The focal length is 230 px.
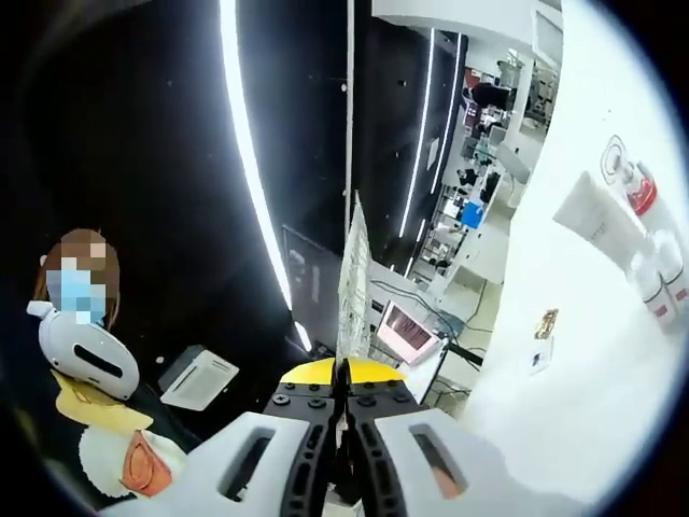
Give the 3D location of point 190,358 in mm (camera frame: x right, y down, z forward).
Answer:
(-1745, 1140, 2022)

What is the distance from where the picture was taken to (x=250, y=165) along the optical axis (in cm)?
163.1

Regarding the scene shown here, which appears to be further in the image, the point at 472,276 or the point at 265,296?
the point at 472,276

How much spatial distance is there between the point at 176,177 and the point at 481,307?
4.219 metres

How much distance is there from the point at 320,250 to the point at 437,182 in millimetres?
5982

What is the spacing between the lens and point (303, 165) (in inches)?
97.51

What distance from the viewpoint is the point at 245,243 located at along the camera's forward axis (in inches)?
93.34

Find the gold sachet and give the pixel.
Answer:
(547, 322)

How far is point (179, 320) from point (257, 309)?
1.167 m

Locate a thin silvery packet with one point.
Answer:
[353,276]

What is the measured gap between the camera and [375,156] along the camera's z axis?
3470mm

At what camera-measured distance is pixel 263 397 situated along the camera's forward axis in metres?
4.085

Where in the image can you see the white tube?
(595,219)

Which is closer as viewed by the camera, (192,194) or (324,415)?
(324,415)

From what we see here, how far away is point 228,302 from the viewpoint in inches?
97.95

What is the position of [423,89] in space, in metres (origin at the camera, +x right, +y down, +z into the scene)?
(1.711, -3.527, 3.554)

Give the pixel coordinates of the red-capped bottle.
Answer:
(644, 194)

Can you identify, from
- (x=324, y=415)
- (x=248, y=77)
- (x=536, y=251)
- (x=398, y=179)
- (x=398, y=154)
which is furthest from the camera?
(x=398, y=179)

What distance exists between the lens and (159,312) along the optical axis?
1.741 m

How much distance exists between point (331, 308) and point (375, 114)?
10.477 ft

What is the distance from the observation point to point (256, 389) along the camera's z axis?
374.2cm
